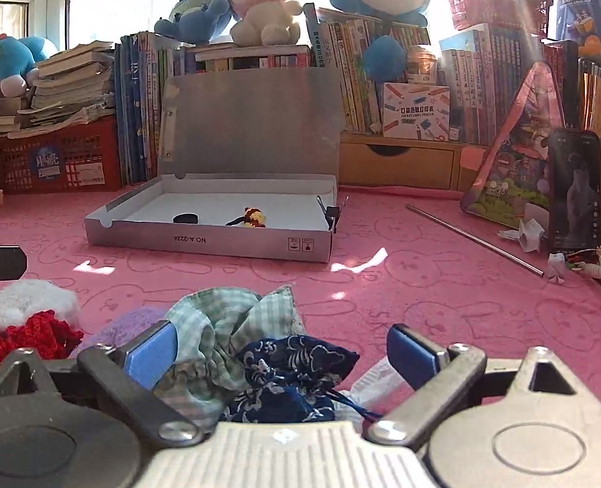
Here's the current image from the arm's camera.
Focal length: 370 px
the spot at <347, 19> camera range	58.1 centimetres
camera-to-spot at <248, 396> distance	17.2 centimetres
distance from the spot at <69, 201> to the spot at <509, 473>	71.7 centimetres
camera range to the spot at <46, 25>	70.3 centimetres
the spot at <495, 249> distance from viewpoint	39.9 centimetres
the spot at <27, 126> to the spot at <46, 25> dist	42.3 centimetres
